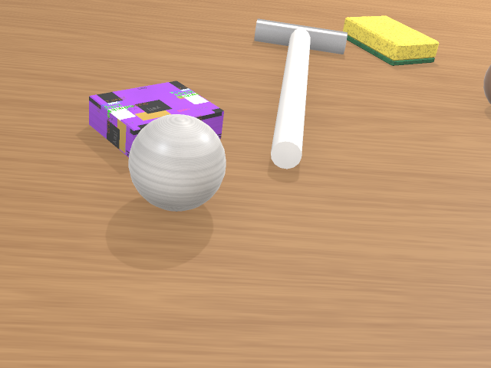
Need to know the nearer one: the box at x=146, y=106 or the hammer.
box

Can you estimate how wide the ball at x=177, y=162 actually is in cm?
6.4

